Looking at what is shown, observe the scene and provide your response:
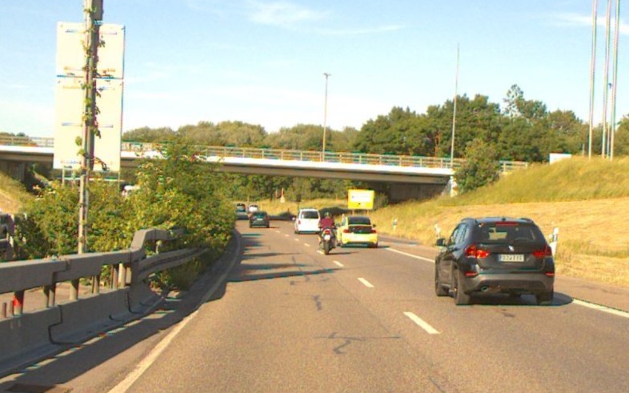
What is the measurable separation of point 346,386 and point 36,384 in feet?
8.98

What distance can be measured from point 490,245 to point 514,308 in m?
1.12

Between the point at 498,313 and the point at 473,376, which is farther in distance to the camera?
the point at 498,313

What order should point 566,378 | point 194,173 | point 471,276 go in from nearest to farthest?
point 566,378, point 471,276, point 194,173

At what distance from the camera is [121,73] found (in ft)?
84.0

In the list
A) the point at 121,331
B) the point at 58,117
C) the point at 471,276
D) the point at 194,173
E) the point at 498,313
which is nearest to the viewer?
the point at 121,331

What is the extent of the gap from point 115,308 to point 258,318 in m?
2.26

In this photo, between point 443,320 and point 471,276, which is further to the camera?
point 471,276

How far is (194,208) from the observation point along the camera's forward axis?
3461cm

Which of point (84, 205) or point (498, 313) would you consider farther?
point (84, 205)

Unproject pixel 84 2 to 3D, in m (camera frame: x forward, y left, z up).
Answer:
(25.17, 4.46, 3.57)

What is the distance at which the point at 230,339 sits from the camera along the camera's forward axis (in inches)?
630

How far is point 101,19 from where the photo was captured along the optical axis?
84.5 ft

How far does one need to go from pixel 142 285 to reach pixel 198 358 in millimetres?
7380

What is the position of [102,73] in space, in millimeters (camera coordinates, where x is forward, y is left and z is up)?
(25590, 4170, 2322)

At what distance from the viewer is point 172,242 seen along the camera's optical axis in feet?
88.3

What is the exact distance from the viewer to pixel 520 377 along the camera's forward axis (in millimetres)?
12295

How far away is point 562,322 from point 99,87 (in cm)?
1104

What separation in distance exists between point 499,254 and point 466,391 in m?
10.8

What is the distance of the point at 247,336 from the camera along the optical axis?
16.7 m

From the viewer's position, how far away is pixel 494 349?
1507 centimetres

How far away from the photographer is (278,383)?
11879 millimetres

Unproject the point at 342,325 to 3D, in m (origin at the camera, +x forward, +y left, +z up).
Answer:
(18.19, -0.39, -1.73)
